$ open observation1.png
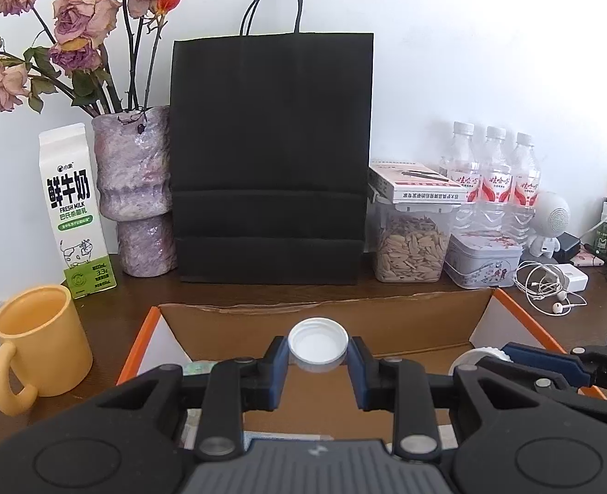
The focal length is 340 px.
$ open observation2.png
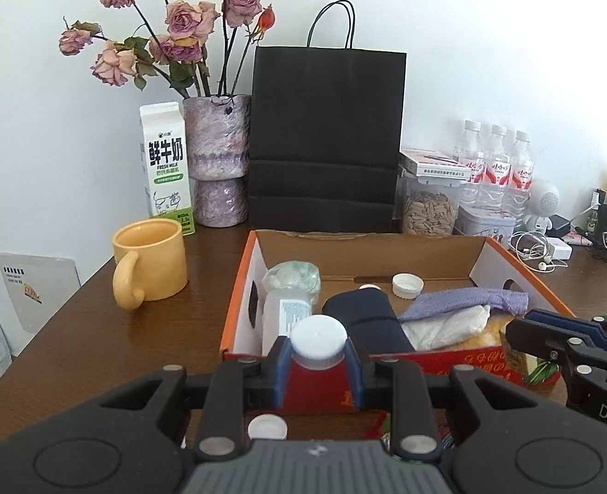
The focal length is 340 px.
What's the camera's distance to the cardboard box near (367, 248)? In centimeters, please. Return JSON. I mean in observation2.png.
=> {"value_cm": 44.5}
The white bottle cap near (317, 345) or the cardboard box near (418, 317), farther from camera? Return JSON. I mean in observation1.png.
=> {"value": "cardboard box"}
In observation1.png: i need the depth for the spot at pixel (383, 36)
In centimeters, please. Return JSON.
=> {"value_cm": 44.5}
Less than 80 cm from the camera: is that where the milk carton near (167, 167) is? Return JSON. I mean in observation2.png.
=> {"value": true}
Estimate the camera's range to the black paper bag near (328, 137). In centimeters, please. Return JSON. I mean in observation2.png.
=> {"value_cm": 55.6}
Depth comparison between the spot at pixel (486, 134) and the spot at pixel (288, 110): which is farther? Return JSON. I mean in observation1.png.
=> {"value": "spot at pixel (486, 134)"}
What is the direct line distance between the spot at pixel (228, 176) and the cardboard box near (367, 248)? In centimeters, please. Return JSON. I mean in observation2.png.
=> {"value_cm": 28.4}
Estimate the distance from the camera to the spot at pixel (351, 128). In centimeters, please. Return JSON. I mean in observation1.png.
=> {"value_cm": 39.4}
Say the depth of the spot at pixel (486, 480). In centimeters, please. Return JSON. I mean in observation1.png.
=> {"value_cm": 4.2}
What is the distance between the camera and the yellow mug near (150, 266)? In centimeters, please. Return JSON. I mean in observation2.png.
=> {"value_cm": 38.5}
